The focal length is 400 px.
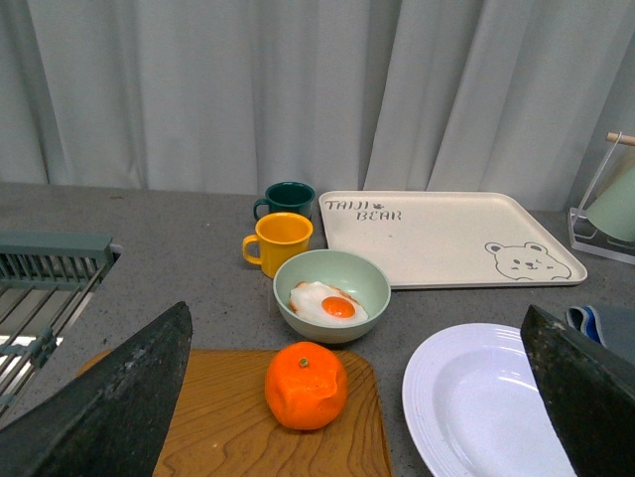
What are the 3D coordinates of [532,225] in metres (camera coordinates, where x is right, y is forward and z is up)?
(0.384, 0.702, 0.035)

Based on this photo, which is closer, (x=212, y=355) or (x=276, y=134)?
(x=212, y=355)

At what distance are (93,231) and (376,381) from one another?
1.641ft

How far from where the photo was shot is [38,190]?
0.740m

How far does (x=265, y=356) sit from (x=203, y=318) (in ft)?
0.340

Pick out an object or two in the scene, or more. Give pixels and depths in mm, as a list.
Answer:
- dish rack (50, 288): 594 mm

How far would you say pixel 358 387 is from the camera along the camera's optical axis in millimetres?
396

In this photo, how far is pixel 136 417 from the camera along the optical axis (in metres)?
0.075

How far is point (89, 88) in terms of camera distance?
649mm

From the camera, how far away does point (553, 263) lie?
0.613 meters

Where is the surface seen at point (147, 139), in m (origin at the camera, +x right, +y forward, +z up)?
(-0.302, 0.701, 0.187)

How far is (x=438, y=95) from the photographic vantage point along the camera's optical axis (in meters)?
0.670

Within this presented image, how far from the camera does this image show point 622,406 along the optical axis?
70 millimetres

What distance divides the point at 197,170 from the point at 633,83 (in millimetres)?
756

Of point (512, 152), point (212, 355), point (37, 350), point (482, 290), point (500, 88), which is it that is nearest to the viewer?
point (212, 355)

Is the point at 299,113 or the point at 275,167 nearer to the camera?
the point at 299,113

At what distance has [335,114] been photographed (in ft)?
2.225

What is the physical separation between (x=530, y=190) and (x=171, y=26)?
0.686 metres
